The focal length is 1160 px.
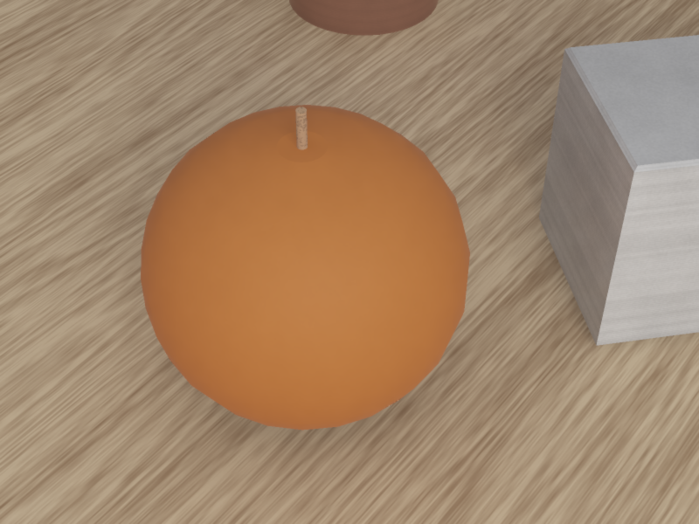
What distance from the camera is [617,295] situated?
12.21 inches

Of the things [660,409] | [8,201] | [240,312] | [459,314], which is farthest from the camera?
[8,201]

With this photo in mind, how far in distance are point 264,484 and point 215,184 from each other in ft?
0.257

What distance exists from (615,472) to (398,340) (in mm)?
73

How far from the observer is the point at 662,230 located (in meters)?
0.296

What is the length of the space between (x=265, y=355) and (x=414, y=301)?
36mm

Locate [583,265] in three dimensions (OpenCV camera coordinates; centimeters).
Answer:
(6.6, 0.1, 32.6)

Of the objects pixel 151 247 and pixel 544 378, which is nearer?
pixel 151 247

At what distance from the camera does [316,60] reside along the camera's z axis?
42.8 centimetres

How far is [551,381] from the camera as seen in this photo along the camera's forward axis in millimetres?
315

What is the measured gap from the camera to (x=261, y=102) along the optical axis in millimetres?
409

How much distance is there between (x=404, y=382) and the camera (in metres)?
0.275

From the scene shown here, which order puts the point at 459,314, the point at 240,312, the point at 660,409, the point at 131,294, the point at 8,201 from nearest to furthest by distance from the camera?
1. the point at 240,312
2. the point at 459,314
3. the point at 660,409
4. the point at 131,294
5. the point at 8,201

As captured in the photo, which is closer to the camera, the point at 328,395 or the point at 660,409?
the point at 328,395

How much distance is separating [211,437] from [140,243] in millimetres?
80

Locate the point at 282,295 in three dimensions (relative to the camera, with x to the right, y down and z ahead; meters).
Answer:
(-0.015, 0.007, 0.253)

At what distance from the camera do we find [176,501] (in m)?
0.286

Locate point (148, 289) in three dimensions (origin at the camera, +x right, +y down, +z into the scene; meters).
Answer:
(-0.048, 0.007, 0.276)

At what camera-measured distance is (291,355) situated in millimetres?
257

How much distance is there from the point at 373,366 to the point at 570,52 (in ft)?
0.368

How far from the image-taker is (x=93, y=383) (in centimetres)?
31.4

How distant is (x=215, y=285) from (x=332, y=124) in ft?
0.162

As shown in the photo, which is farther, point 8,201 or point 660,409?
point 8,201
